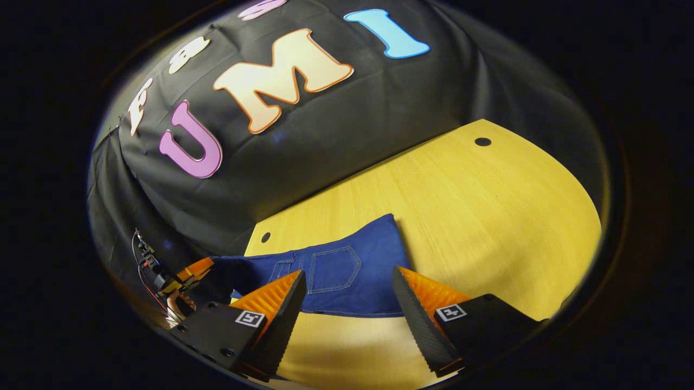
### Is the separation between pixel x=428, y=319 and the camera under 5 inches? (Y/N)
Y

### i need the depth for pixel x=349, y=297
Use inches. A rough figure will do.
11

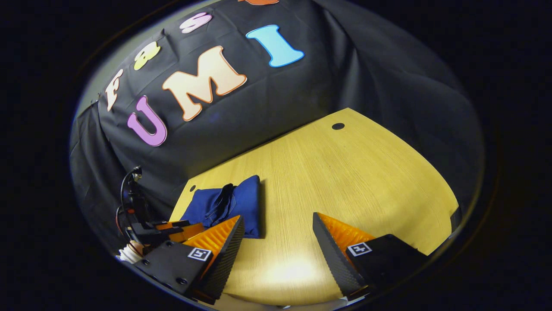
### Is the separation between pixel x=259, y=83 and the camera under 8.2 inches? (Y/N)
N

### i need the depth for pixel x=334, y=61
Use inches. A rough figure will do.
18

